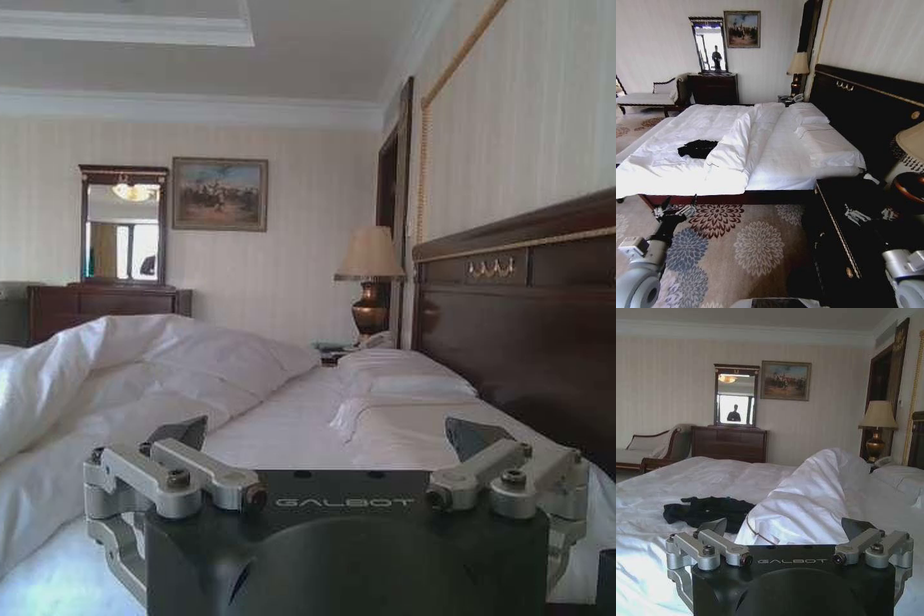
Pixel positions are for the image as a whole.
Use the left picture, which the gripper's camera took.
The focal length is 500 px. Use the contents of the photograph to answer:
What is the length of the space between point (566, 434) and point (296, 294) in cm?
326.4

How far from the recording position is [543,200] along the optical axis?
136.8 centimetres

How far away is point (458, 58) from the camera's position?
2.149 metres

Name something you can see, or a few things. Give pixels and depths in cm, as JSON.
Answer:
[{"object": "bed", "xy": [282, 411], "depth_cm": 159.9}]

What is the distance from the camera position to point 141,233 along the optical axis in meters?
4.230

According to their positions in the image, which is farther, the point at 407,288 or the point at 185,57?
the point at 185,57

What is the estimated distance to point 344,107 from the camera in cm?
424.4

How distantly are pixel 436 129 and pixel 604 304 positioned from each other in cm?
172.2

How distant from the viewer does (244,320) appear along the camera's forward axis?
4309 mm

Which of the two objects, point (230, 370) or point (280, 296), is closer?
point (230, 370)

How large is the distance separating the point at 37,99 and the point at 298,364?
3651 millimetres

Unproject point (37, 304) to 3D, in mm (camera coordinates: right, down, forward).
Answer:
(-2071, -25, 3797)

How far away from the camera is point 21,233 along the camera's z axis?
166.48 inches

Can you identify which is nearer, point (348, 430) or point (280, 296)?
point (348, 430)

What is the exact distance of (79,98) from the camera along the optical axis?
4159 mm

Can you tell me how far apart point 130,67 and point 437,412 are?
3511 millimetres

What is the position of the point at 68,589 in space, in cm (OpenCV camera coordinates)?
(-34.1, 40.2, 70.3)

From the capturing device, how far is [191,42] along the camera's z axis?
10.594 ft
